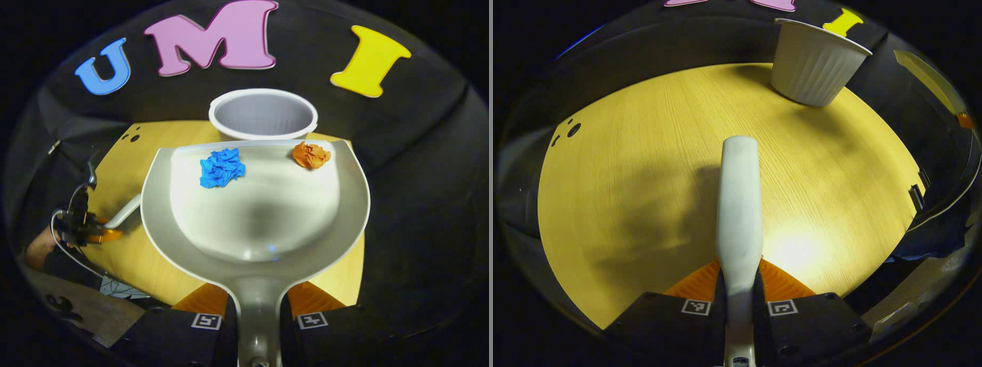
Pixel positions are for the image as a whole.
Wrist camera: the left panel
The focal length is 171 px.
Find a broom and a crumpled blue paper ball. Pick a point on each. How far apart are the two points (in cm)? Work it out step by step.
Broom: at (123, 214), depth ≈ 34.1 cm
Crumpled blue paper ball: at (221, 167), depth ≈ 17.0 cm
Gap in the image plane ≈ 32.0 cm
Depth gap = 34.1 - 17.0 = 17.1 cm
Straight-line distance = √(gap in the image plane² + depth gap²) = √(32.0² + 17.1²) = 36.3 cm
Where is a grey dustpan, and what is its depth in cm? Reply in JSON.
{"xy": [255, 225], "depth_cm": 16.0}
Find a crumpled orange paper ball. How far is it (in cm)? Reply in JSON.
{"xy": [311, 154], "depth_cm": 16.4}
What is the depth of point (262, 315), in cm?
8.0
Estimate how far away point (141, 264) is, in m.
0.374
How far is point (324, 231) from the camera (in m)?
0.150
